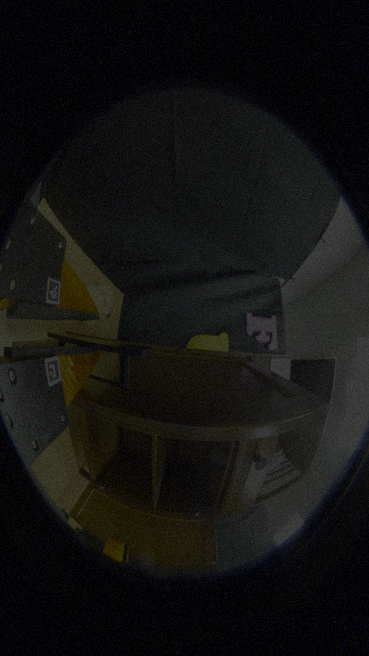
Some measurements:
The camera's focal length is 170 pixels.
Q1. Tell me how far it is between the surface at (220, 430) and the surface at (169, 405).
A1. Around 3.8cm.

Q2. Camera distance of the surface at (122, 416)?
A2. Around 7.5cm.

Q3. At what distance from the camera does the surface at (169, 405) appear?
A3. Around 9.3cm.

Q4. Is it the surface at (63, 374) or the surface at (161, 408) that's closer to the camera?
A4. The surface at (63, 374).

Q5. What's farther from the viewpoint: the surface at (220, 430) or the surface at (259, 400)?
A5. The surface at (259, 400).

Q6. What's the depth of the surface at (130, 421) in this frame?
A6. Around 7.5cm.

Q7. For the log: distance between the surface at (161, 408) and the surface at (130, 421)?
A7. Around 2.2cm.

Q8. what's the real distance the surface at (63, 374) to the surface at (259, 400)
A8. Around 14.6cm.

